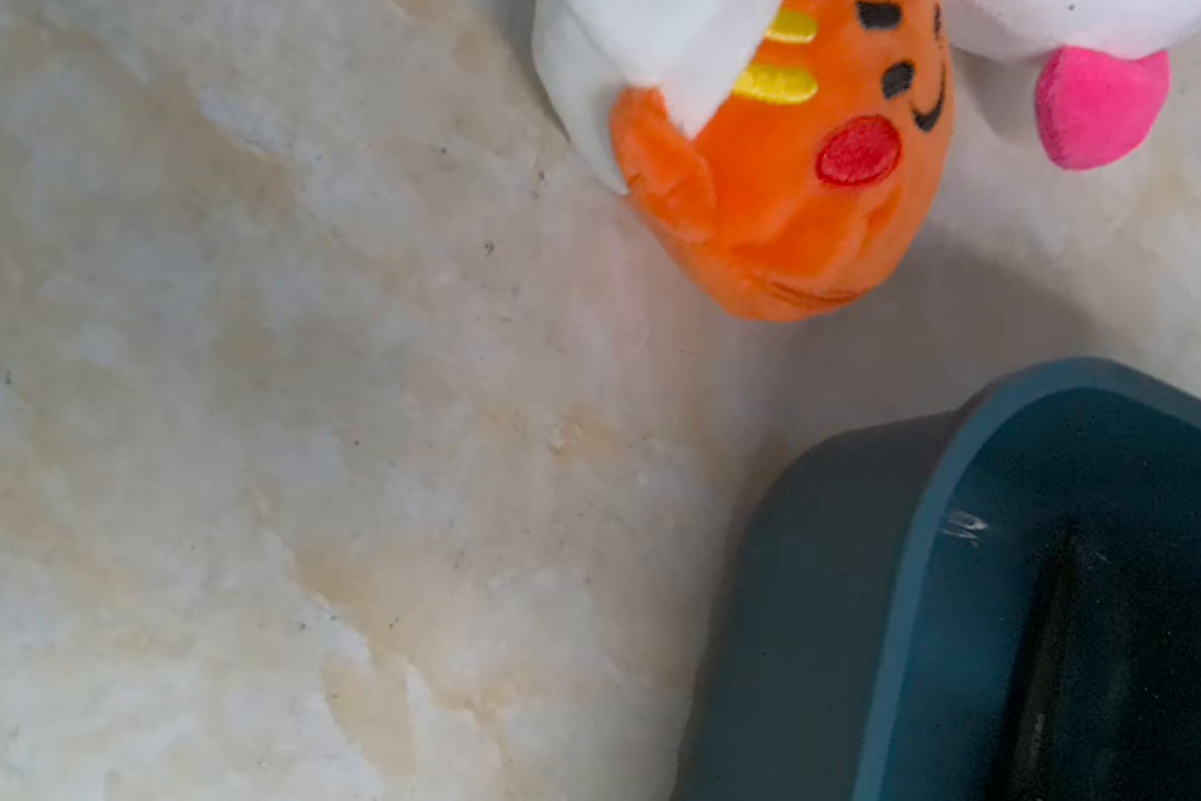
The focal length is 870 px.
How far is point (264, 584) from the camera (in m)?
0.170
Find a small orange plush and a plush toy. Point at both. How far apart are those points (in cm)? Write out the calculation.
Small orange plush: at (790, 203), depth ≈ 15.5 cm
Plush toy: at (739, 4), depth ≈ 14.0 cm
Gap across the image ≈ 2.9 cm
Depth gap = 15.5 - 14.0 = 1.5 cm
Distance = √(gap across the image² + depth gap²) = √(2.9² + 1.5²) = 3.3 cm
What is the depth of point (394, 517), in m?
0.179
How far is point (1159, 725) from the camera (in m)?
0.242
